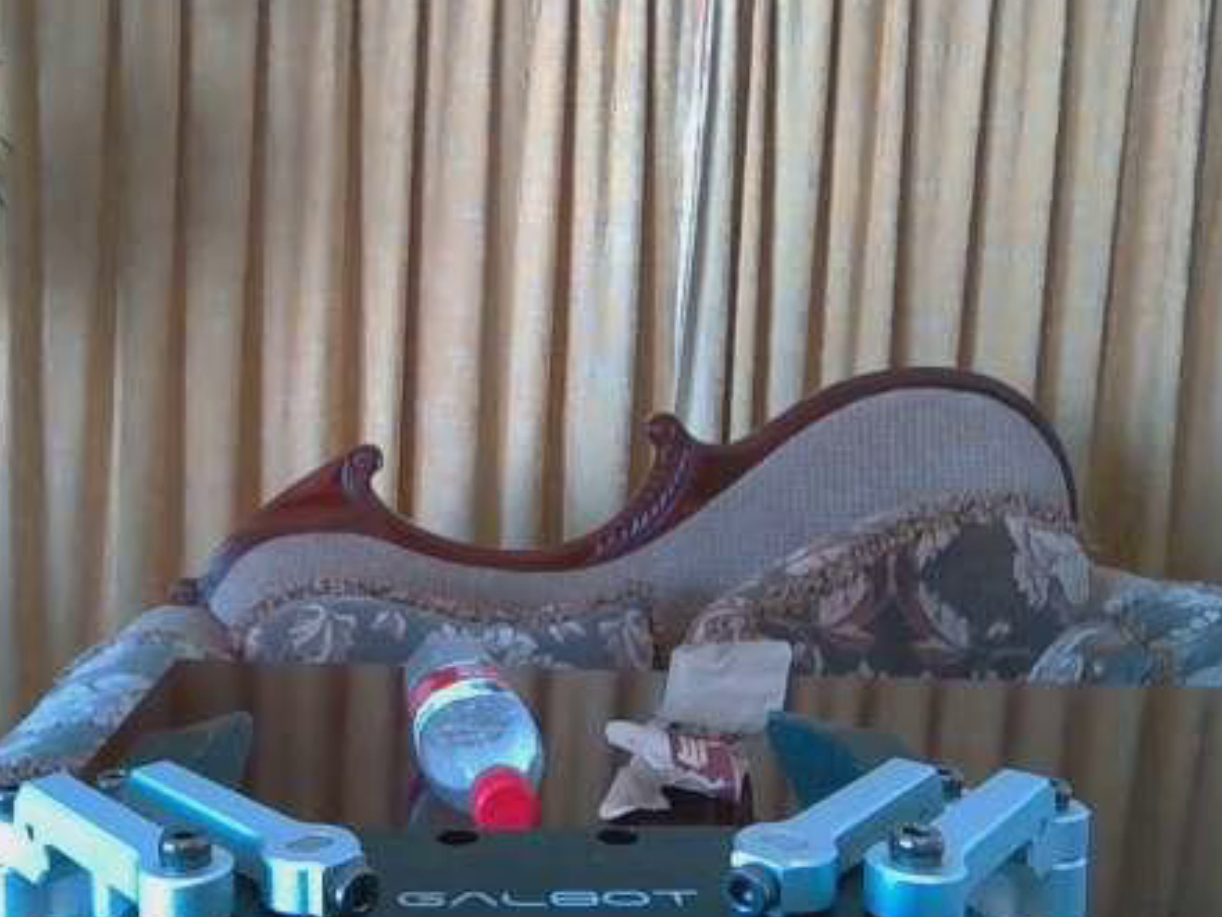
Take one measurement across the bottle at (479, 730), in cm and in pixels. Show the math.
Real size ~ 6.6 cm
Edges: (415, 741), (530, 722)
Apparent size = sqrt((530 - 415)**2 + (741 - 722)**2) = 117 px
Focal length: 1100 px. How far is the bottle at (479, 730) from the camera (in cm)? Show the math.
Depth = focal length * real size / apparent size = 1100 * 6.6 / 117 = 62.1 cm
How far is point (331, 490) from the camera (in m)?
2.018
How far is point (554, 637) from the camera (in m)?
1.812
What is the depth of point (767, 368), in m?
2.612
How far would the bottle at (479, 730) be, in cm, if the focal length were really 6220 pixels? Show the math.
Depth = focal length * real size / apparent size = 6220 * 6.6 / 117 = 350.9 cm
